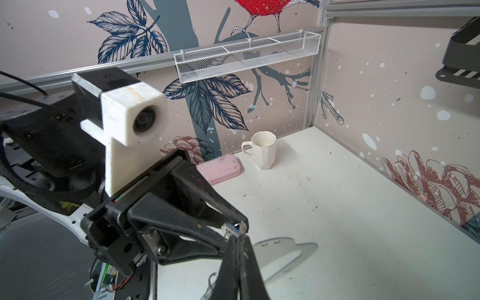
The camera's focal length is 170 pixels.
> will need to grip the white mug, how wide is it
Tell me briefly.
roughly 10.7 centimeters
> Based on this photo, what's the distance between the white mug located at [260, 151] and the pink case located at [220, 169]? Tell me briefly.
About 15.7 centimeters apart.
